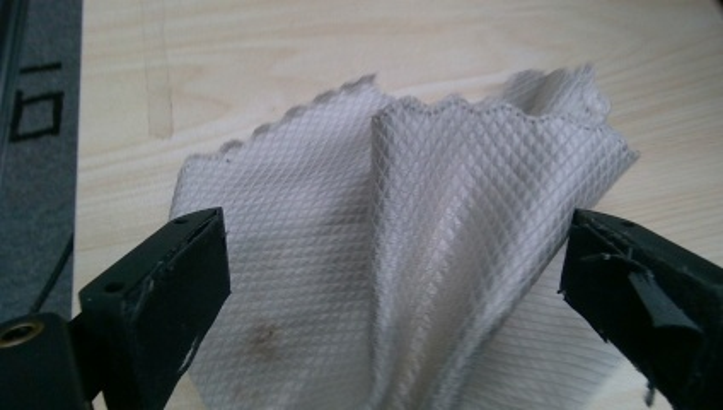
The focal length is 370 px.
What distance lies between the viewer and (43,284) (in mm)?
756

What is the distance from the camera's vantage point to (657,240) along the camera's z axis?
7.5cm

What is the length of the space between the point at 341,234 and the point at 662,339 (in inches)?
3.14

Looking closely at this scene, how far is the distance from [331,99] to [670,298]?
0.119 m

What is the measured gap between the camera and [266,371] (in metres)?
0.100

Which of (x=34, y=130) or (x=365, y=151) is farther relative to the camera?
(x=34, y=130)

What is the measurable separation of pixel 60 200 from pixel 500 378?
1.001 meters

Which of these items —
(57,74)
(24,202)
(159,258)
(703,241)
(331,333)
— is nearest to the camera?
(159,258)

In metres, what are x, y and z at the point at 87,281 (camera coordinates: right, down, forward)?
(-0.094, 0.026, 0.126)

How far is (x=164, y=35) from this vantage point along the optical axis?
0.529 ft

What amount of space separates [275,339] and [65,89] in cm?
110.6

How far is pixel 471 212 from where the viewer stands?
0.311 ft

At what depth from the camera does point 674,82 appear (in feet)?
0.507

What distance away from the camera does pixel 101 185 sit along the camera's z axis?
13.8 centimetres

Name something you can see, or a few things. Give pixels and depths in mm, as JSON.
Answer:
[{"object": "crumpled cloth", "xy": [410, 248], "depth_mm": 95}]

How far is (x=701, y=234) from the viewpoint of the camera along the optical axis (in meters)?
0.133

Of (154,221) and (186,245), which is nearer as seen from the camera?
(186,245)

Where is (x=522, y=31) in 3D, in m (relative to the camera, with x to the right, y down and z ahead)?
(0.071, -0.077, 0.163)
